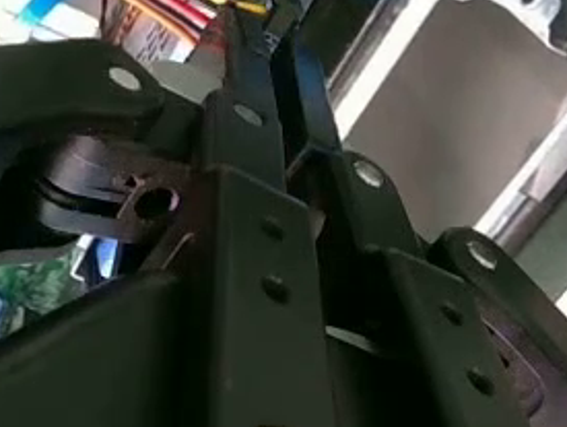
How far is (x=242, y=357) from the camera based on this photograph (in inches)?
3.01

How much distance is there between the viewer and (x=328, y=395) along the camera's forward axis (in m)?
0.08

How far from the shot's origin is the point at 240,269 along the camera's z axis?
0.09 meters

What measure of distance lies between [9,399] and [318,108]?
0.290ft

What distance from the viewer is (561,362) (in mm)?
114

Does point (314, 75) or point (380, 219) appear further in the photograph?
point (314, 75)

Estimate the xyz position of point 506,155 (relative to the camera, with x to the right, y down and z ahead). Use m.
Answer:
(0.058, -0.016, 0.222)

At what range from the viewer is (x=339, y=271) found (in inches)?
4.63

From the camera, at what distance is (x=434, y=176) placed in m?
0.26

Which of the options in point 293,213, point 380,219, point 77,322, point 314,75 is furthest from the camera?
point 314,75

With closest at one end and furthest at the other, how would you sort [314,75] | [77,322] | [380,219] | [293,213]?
[77,322]
[293,213]
[380,219]
[314,75]

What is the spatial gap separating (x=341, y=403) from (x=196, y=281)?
20 mm

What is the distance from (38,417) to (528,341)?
70 millimetres

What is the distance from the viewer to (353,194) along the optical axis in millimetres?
127

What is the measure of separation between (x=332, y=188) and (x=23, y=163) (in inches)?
1.85

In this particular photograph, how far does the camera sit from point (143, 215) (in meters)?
0.12

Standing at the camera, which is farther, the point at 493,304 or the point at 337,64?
the point at 337,64

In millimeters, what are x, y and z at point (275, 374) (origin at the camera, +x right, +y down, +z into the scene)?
(-1, 15, 77)

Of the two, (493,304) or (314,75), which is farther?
(314,75)

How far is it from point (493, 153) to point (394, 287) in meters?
0.13

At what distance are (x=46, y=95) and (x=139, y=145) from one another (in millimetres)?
18

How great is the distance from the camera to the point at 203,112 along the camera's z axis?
0.406ft

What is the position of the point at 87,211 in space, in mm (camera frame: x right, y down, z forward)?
(-28, 0, 114)
